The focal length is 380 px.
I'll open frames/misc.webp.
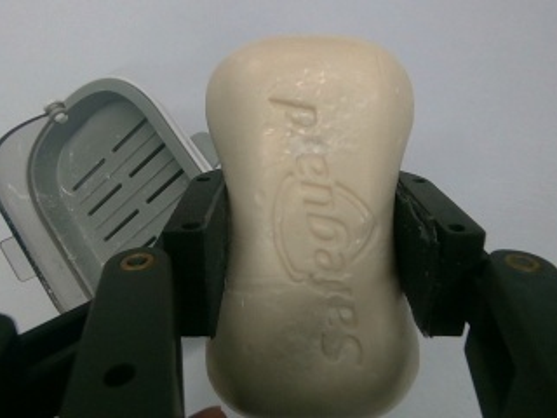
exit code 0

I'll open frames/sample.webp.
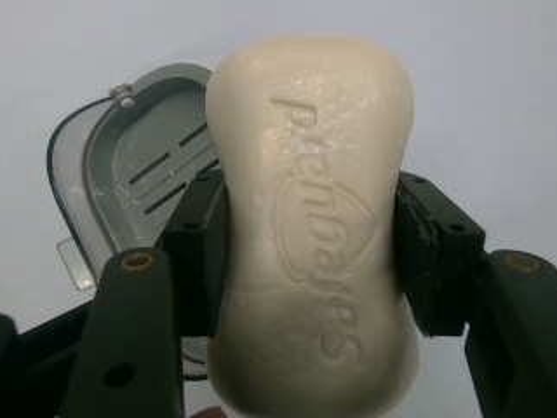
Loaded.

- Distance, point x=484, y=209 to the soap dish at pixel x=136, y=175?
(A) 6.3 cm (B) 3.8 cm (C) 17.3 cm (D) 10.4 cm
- (C)
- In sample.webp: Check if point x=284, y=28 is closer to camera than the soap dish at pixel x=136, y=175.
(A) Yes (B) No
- (B)
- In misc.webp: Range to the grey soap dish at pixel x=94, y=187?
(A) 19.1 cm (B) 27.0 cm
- (A)
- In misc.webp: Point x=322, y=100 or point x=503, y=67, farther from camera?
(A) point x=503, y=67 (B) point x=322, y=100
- (A)
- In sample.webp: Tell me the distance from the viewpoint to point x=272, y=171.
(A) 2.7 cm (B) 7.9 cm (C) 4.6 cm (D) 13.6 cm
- (B)
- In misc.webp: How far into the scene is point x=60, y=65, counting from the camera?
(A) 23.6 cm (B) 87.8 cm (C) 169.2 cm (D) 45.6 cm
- (A)
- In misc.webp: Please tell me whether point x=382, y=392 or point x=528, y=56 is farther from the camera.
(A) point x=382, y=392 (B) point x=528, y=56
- (B)
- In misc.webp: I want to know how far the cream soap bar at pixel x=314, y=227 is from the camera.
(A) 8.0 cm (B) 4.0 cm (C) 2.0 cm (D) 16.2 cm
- (A)
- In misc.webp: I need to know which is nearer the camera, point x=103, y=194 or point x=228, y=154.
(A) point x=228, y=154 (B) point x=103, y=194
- (A)
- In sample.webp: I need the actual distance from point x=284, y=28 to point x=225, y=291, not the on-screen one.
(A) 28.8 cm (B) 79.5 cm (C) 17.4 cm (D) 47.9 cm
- (C)
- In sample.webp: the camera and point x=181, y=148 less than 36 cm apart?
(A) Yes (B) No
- (A)
